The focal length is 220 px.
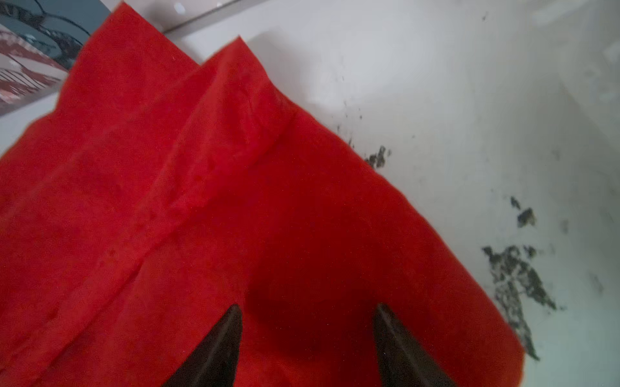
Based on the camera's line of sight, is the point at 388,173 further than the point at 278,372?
Yes

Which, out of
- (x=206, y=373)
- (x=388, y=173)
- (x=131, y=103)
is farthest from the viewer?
(x=131, y=103)

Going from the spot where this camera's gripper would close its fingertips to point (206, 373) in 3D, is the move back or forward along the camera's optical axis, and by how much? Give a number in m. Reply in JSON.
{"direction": "back", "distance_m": 0.032}

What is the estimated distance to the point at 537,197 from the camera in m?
0.108

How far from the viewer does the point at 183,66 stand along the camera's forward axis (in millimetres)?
154

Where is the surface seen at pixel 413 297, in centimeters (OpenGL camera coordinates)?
(5.1, -4.8, -10.4)

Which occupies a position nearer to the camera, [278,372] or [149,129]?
[278,372]

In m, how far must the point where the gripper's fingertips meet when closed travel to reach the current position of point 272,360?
0.033

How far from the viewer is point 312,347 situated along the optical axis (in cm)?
10.5

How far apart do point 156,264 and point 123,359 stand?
0.148 feet

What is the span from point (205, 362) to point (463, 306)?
4.30 inches

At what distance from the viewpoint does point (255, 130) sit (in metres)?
0.123

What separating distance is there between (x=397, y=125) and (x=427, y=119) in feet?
0.055

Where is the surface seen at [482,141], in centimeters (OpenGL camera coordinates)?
(9.5, 2.5, -11.8)

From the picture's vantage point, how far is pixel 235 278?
0.114m

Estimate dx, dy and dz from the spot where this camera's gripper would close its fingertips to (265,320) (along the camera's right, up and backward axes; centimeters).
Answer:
(-2.1, -1.1, -1.5)

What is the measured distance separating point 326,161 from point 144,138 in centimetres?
11.3

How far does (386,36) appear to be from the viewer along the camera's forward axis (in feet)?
0.466

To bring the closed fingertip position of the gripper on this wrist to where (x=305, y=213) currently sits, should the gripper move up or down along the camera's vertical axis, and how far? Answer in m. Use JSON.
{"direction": "up", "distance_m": 0.039}

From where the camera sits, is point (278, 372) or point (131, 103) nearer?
point (278, 372)

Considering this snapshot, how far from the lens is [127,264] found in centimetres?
12.0

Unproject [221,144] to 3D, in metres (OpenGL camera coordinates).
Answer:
(-0.048, 0.023, -0.118)

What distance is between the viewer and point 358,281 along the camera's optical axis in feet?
0.358

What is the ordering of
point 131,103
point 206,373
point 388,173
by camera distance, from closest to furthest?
point 206,373 → point 388,173 → point 131,103

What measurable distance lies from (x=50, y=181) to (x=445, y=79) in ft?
0.789

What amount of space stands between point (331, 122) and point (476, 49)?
0.093 m

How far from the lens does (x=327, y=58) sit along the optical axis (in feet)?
0.485
